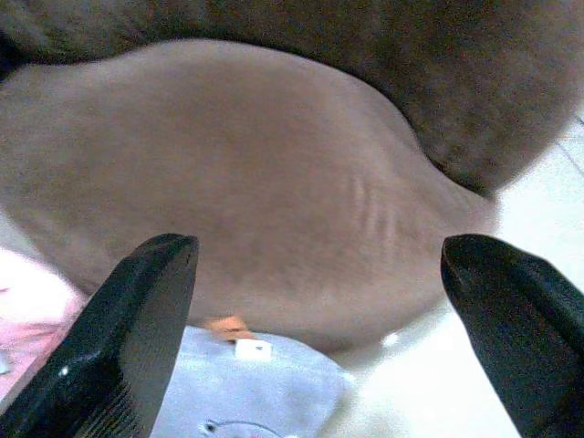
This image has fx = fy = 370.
Comparing the sofa at <275, 182> with point <543, 382>, the nearer to the camera is point <543, 382>.
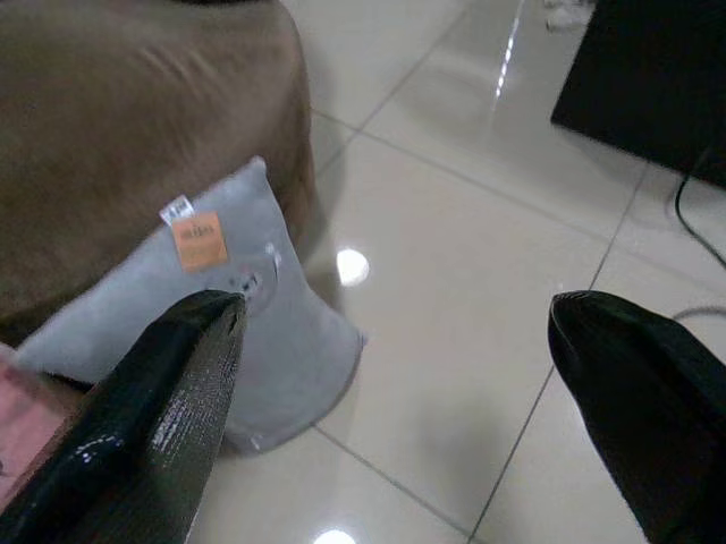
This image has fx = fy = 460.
Comparing point <623, 254> with the grey pillow at <286, 351>, the nearer to the camera is the grey pillow at <286, 351>.
